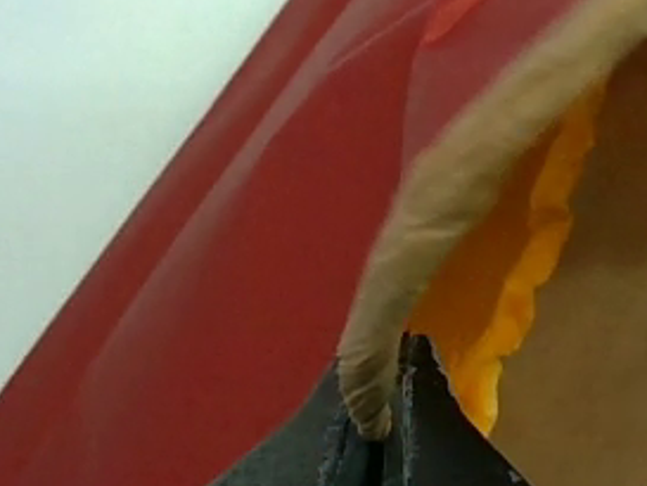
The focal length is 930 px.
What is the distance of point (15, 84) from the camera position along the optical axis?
47.0 centimetres

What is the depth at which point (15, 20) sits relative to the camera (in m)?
0.479

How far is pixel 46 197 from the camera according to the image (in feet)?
1.485

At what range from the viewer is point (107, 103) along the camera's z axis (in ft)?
1.517

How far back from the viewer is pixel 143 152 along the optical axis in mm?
454

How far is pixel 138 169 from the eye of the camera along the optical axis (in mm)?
452

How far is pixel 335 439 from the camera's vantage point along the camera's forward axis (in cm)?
10.0

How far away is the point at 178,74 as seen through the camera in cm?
46.3

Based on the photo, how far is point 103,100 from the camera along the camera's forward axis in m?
0.463
